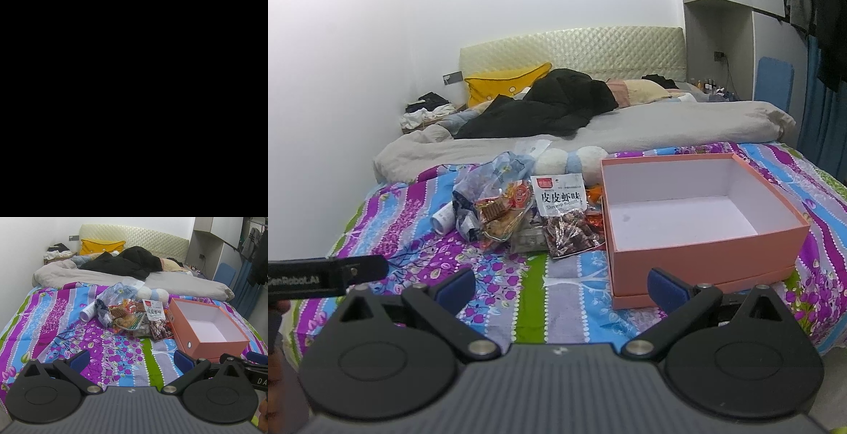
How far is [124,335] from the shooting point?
1.691 feet

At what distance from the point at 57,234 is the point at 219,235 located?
257.5cm

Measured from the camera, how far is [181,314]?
491 mm

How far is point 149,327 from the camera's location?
1.690ft

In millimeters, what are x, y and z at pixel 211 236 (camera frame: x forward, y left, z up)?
(1472, -1313, 1460)

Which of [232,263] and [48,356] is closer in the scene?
[48,356]

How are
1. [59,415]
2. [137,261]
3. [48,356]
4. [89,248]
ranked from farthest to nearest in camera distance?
[89,248] > [137,261] > [48,356] > [59,415]

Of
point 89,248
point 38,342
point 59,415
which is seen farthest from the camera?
point 89,248

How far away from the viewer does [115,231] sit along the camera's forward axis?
1535 mm

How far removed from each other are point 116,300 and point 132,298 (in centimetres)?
8.6

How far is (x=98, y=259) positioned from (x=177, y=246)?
153.3cm

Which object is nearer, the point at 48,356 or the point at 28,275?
the point at 48,356

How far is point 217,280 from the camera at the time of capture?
1.724 metres

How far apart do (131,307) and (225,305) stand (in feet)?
3.074

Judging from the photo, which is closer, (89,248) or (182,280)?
(182,280)

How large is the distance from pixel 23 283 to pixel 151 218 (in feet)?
6.643

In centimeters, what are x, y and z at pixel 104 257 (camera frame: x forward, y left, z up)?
(92.8, 23.6, 54.7)

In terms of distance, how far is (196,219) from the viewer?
1.433 m

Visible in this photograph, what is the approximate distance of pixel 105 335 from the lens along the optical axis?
1.583ft

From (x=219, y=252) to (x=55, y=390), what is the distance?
2435mm

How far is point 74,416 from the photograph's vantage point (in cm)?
3.9

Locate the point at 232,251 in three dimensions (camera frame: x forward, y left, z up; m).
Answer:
(1.469, -1.738, 1.272)

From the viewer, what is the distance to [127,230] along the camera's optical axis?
1562mm
